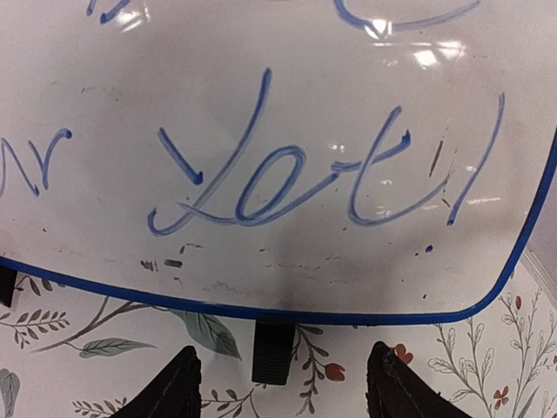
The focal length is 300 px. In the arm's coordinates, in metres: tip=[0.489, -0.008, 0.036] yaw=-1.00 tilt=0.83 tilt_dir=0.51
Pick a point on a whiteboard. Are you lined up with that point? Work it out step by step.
Whiteboard: pixel (329, 161)
Where the gripper would land if lowered vertically: (283, 359)
Offset right in the picture ≈ 0.011 m
Offset up in the picture ≈ 0.054 m
Picture right, in the arm's axes = (cos(yaw), sin(yaw)) = (cos(-1.00), sin(-1.00)) = (0.540, -0.841)
Picture up, in the arm's axes = (-sin(yaw), cos(yaw)) = (0.841, 0.540)
Move = offset right * picture right + offset up * picture up = 0.011 * (0.540, -0.841) + 0.054 * (0.841, 0.540) = (0.051, 0.020) m
Target = tip + move = (0.489, -0.008) + (0.051, 0.020) = (0.540, 0.012) m
Length of the move = sqrt(0.051^2 + 0.020^2) = 0.055 m
Lined up (within 0.02 m)? 0.055 >= 0.02, so no
